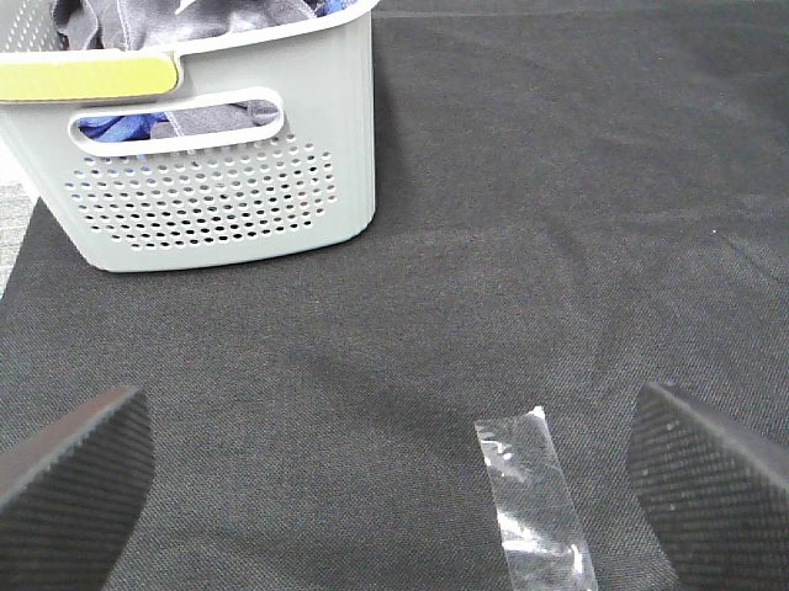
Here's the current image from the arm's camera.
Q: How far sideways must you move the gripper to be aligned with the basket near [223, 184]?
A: left by 10.6 cm
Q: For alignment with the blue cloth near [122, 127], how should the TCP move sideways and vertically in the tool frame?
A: left by 17.8 cm / up by 1.4 cm
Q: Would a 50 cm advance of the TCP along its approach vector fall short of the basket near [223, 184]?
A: no
